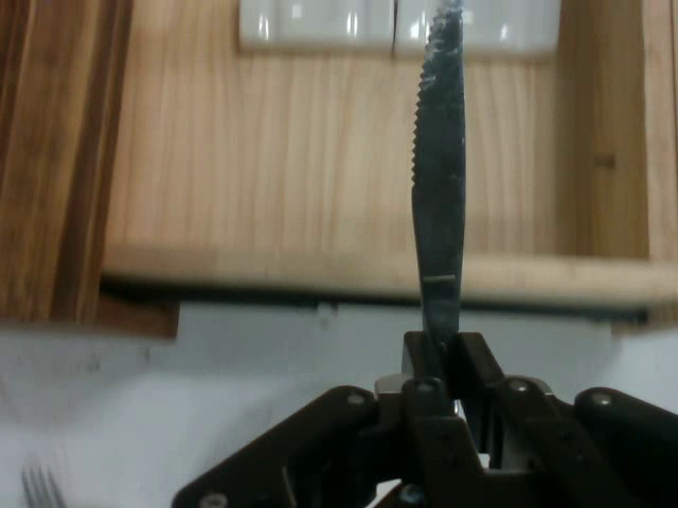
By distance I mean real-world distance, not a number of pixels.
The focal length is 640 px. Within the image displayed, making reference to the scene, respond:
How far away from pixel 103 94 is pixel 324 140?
0.152 meters

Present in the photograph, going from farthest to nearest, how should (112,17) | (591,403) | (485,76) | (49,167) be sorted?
(485,76) > (112,17) > (49,167) > (591,403)

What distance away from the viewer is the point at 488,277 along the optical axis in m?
0.331

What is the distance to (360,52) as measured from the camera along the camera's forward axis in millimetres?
446

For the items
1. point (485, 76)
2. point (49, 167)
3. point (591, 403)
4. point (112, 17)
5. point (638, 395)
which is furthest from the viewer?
point (485, 76)

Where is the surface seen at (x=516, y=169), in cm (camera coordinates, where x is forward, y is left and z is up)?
(42.3, -11.6, 5.5)

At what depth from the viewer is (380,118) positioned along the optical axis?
44.1 cm

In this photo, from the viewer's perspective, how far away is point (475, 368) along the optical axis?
15.2 centimetres

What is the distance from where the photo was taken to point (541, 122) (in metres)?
0.429

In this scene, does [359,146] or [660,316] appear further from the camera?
[359,146]

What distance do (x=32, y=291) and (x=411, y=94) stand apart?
27.0 cm

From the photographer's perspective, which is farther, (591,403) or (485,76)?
(485,76)

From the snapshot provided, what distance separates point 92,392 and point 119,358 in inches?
1.05

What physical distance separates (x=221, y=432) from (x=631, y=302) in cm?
25.2

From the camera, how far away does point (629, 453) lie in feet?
0.417

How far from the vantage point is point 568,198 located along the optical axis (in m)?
0.414

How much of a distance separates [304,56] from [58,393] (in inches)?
11.07

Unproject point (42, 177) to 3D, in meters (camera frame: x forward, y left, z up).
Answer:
(0.315, 0.144, 0.037)

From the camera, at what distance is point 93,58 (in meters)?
0.335

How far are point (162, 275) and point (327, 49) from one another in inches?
8.08

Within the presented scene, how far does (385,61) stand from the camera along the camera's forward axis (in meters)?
0.449

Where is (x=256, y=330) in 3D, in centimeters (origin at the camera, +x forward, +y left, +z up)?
(42.0, 5.4, -5.1)

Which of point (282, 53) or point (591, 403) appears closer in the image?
point (591, 403)
